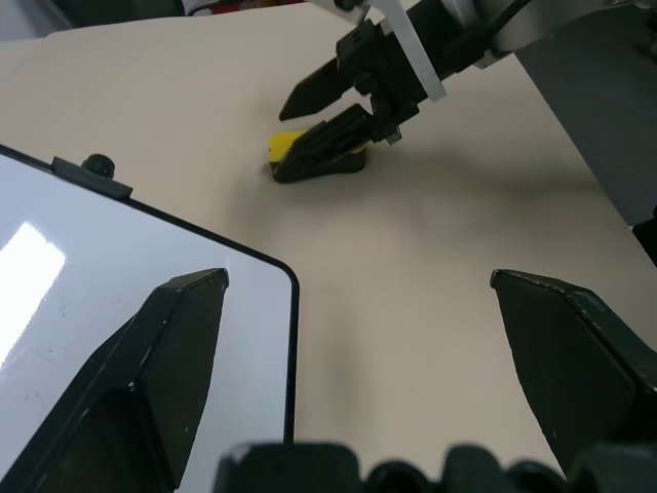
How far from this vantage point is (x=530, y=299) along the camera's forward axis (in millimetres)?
87

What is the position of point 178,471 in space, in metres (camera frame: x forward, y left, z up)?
(0.070, 0.026, -0.039)

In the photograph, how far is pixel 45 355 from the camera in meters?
0.132

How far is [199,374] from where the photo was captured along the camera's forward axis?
0.081 meters

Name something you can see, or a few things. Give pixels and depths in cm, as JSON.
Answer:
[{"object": "eraser", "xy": [278, 147], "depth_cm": 29.7}]

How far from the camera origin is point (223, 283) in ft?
0.343

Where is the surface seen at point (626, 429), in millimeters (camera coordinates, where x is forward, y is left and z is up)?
(60, -45, -28)

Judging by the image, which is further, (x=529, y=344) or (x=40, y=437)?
(x=529, y=344)

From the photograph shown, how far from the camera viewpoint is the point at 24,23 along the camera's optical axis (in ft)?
2.756

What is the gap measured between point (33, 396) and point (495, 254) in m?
0.227

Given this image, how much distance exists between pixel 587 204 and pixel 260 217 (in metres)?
0.216

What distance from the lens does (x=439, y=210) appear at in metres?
0.265

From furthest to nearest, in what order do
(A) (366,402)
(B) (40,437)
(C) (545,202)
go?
(C) (545,202), (A) (366,402), (B) (40,437)

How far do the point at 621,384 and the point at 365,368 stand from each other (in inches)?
5.70

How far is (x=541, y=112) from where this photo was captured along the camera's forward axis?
0.324m

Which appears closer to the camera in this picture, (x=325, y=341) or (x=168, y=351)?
(x=168, y=351)

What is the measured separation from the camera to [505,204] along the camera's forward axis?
0.263 metres
